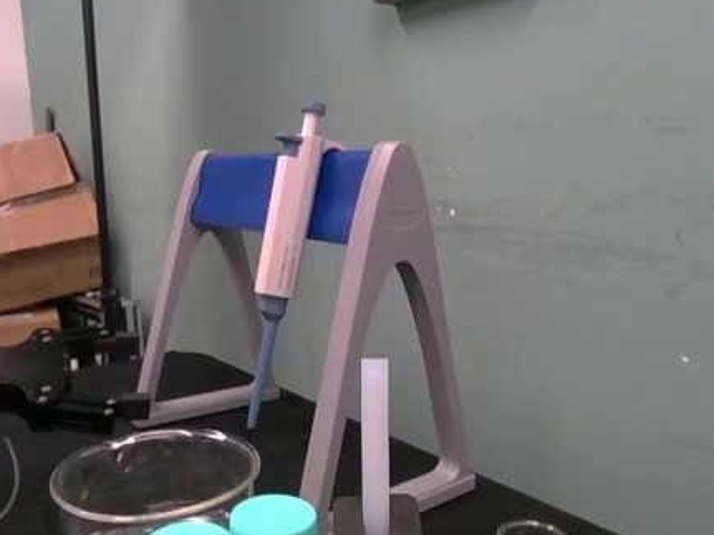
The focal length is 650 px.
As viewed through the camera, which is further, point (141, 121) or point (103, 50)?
point (103, 50)

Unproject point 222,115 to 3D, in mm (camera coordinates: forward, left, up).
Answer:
(1317, 272, 308)

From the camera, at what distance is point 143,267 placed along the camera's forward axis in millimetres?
1732

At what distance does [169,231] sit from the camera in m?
1.575

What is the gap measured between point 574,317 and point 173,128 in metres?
1.068

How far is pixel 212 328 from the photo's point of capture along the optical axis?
4.976ft

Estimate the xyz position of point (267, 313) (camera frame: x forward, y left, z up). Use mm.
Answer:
(472, 65, -34)

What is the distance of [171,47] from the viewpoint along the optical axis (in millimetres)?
1459

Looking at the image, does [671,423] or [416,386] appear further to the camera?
[416,386]

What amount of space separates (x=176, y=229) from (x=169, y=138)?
0.956 meters

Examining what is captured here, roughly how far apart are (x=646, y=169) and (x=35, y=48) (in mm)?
2246

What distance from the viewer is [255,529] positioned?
0.779 feet

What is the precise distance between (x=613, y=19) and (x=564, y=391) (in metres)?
0.418

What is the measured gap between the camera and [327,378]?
0.431 meters

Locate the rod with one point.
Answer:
(375,423)

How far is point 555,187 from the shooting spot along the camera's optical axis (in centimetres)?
76.4

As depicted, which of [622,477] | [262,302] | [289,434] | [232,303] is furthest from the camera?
[232,303]

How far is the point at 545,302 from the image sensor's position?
2.590 feet
